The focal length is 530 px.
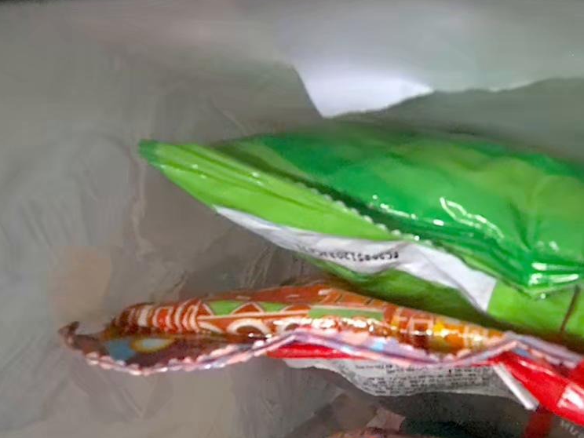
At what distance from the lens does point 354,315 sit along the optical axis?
11.2 cm

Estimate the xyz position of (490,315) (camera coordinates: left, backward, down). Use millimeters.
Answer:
(-40, -103, 18)

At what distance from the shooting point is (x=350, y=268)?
4.43 inches

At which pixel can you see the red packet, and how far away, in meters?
(578, 391), 0.092 meters

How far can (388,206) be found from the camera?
0.341 ft

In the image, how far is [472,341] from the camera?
0.101 m

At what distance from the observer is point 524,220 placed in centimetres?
9.5

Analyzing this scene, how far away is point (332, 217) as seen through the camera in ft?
0.351

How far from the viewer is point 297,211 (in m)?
0.110

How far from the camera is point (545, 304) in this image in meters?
0.095

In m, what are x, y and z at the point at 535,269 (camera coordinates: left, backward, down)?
(-0.046, -0.093, 0.008)
